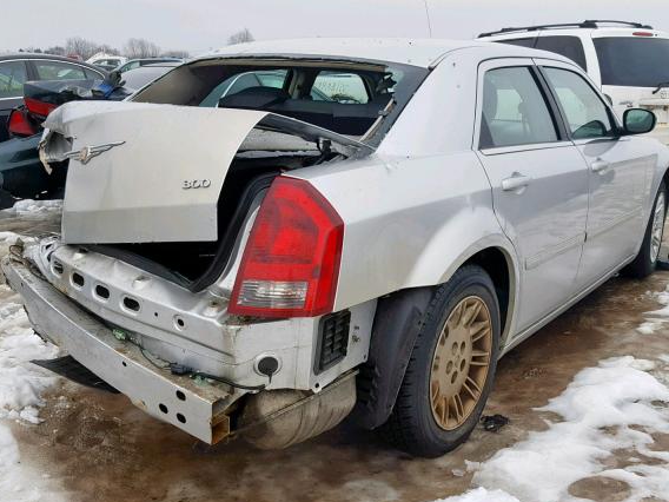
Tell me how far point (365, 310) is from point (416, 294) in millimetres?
208

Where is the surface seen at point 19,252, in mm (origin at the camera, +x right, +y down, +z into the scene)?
(-1302, 7, 2890)

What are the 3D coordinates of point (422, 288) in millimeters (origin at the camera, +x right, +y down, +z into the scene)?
(297, 125, 2370)

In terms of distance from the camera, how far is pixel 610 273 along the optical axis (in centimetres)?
423

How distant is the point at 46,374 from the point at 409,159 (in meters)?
2.13

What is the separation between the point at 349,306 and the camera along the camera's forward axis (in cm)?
212

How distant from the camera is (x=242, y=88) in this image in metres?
3.82

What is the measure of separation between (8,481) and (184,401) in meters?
1.01

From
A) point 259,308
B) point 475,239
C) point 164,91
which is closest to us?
point 259,308

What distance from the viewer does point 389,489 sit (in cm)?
252

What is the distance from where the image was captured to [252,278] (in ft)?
6.68

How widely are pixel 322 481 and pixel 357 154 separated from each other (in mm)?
1210

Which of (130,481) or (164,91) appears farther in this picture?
(164,91)

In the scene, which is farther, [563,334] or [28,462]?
[563,334]

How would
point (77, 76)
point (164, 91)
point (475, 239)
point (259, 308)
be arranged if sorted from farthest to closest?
1. point (77, 76)
2. point (164, 91)
3. point (475, 239)
4. point (259, 308)

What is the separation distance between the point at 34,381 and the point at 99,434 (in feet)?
1.91

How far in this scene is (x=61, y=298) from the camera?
253 centimetres

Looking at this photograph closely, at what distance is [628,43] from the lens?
670 centimetres

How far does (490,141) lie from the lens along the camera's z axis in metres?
2.86

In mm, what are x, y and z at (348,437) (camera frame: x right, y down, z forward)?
(56, 775, 2907)

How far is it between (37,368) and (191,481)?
1295 mm

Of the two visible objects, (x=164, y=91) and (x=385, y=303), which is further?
(x=164, y=91)

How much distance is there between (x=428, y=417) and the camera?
2546 mm
